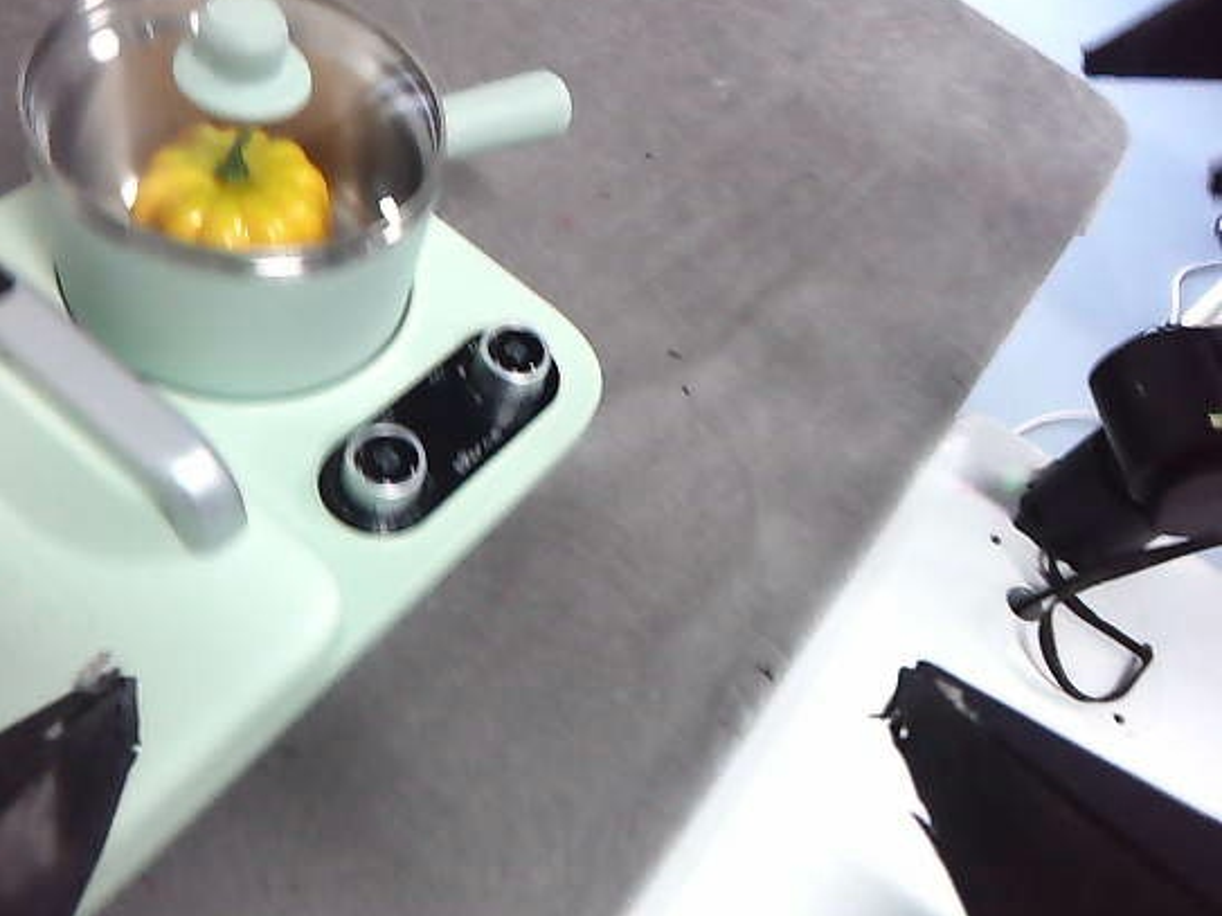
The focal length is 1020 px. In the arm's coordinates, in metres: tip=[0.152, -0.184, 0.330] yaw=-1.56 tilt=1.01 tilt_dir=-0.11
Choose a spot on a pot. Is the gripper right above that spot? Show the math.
Pot: pixel (214, 322)
Going straight down, the gripper lands: below the picture
Error right in the picture: about -0.083 m
Error up in the picture: about 0.216 m
Picture right, in the arm's axes = (cos(yaw), sin(yaw)) = (cos(-1.56), sin(-1.56)) = (0.011, -1.000)
Picture up, in the arm's axes = (-sin(yaw), cos(yaw)) = (1.000, 0.011)
Move = error right * picture right + error up * picture up = -0.083 * (0.011, -1.000) + 0.216 * (1.000, 0.011) = (0.215, 0.085) m
New position = tip + move = (0.152, -0.184) + (0.215, 0.085) = (0.367, -0.099) m
Distance to move = sqrt(0.215^2 + 0.085^2) = 0.231 m
Lined up (within 0.02 m)? 0.231 >= 0.02, so no
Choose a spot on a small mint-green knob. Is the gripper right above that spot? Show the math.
Small mint-green knob: pixel (244, 70)
Going straight down, the gripper lands: below the picture
Error right in the picture: about -0.079 m
Error up in the picture: about 0.275 m
Picture right, in the arm's axes = (cos(yaw), sin(yaw)) = (cos(-1.56), sin(-1.56)) = (0.011, -1.000)
Picture up, in the arm's axes = (-sin(yaw), cos(yaw)) = (1.000, 0.011)
Move = error right * picture right + error up * picture up = -0.079 * (0.011, -1.000) + 0.275 * (1.000, 0.011) = (0.274, 0.082) m
New position = tip + move = (0.152, -0.184) + (0.274, 0.082) = (0.426, -0.102) m
Distance to move = sqrt(0.274^2 + 0.082^2) = 0.286 m
Lined up (within 0.02 m)? 0.286 >= 0.02, so no
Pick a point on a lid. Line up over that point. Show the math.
Lid: pixel (154, 57)
Going straight down, the gripper lands: below the picture
Error right in the picture: about -0.123 m
Error up in the picture: about 0.323 m
Picture right, in the arm's axes = (cos(yaw), sin(yaw)) = (cos(-1.56), sin(-1.56)) = (0.011, -1.000)
Picture up, in the arm's axes = (-sin(yaw), cos(yaw)) = (1.000, 0.011)
Move = error right * picture right + error up * picture up = -0.123 * (0.011, -1.000) + 0.323 * (1.000, 0.011) = (0.322, 0.127) m
New position = tip + move = (0.152, -0.184) + (0.322, 0.127) = (0.474, -0.057) m
Distance to move = sqrt(0.322^2 + 0.127^2) = 0.346 m
Already lined up (within 0.02 m)? 0.346 >= 0.02, so no
